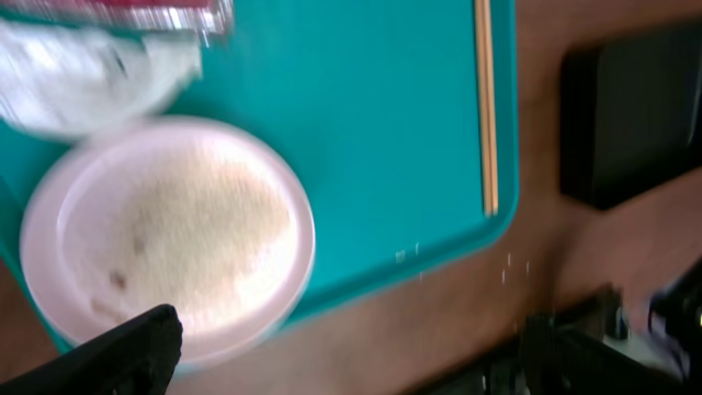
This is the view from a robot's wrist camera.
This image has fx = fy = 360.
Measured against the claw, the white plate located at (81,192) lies left.
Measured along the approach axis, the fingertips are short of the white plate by 5.3in.
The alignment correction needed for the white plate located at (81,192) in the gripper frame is 6.8in left and 1.0in down.
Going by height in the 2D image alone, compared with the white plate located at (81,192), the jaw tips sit lower.
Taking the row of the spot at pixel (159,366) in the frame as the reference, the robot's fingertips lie above it.
